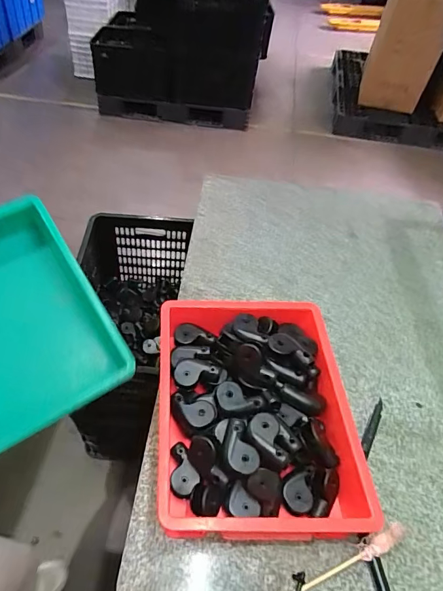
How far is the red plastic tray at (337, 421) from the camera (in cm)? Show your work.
Edge pixels: (270, 301), (270, 541)
True span: about 35.7 cm
Apparent span = 541 - 301 = 240 px
Focal length: about 400 px
Depth = focal length * true span / apparent span = 400 * 35.7 / 240 = 59.5 cm
